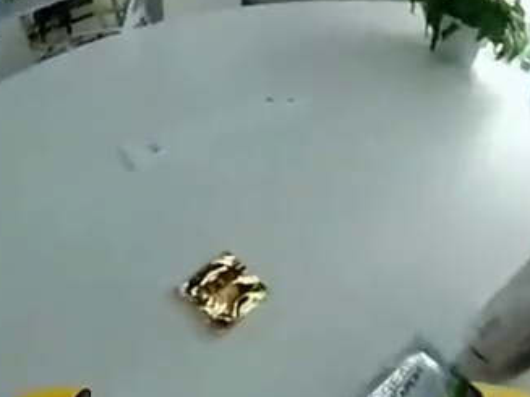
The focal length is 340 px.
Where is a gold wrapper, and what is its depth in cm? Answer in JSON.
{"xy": [224, 289], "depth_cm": 30.3}
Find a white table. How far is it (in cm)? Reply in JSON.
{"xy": [277, 156], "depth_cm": 42.4}
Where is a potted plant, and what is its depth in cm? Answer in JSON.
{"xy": [472, 2], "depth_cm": 58.6}
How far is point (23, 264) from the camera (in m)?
0.31
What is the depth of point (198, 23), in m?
0.78
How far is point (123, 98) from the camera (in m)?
0.52
